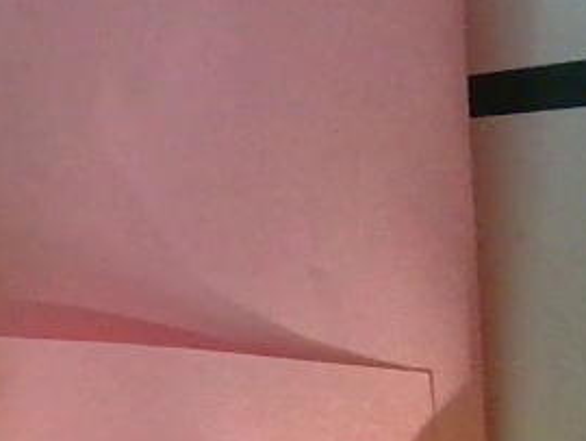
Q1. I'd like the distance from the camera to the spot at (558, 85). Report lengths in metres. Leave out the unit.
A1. 0.08

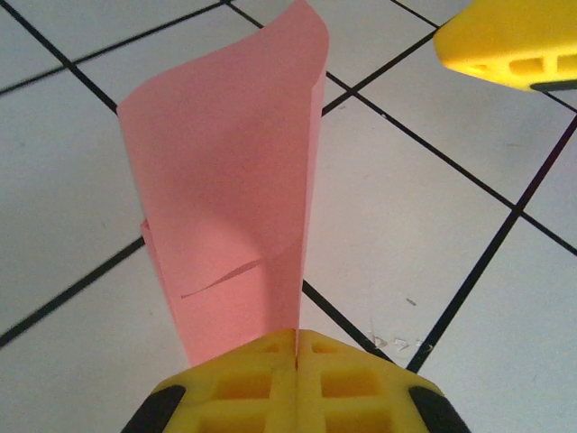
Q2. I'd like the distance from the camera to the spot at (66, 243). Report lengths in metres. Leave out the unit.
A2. 0.13

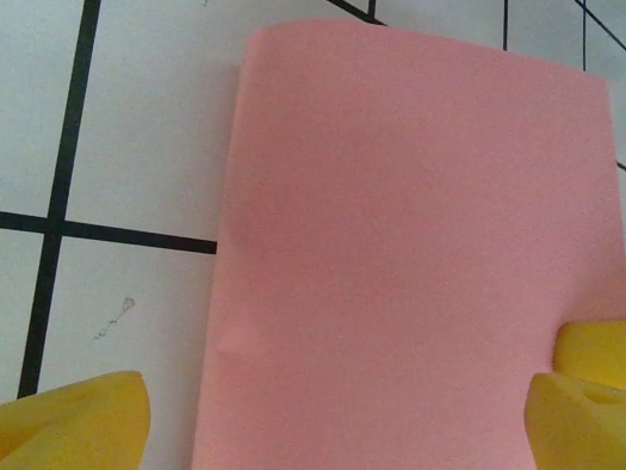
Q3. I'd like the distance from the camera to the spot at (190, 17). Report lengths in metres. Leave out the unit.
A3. 0.14

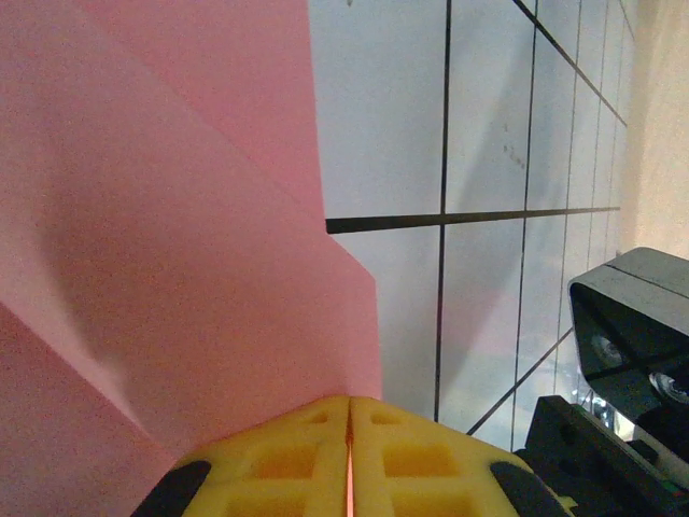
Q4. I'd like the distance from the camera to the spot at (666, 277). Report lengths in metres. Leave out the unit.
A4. 0.10

